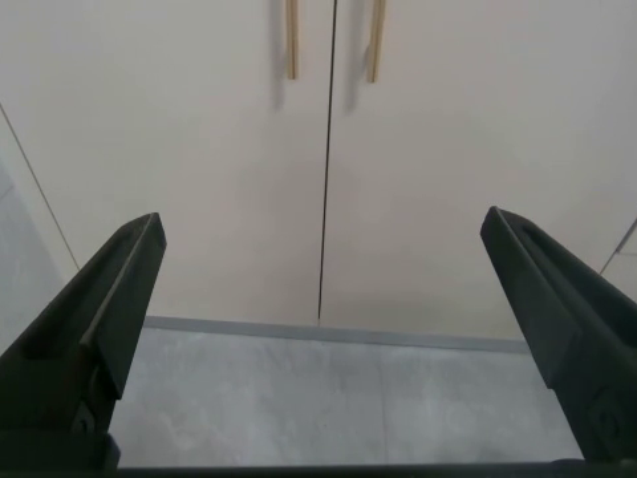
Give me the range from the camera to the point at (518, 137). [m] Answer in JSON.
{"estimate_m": 0.483}
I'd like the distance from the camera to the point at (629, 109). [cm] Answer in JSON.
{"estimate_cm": 45.5}
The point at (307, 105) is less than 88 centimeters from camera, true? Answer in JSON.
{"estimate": true}
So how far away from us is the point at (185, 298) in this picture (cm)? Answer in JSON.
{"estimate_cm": 69.0}
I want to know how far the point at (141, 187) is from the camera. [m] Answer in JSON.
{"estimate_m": 0.549}
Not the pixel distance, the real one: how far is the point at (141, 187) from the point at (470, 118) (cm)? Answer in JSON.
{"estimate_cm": 41.0}
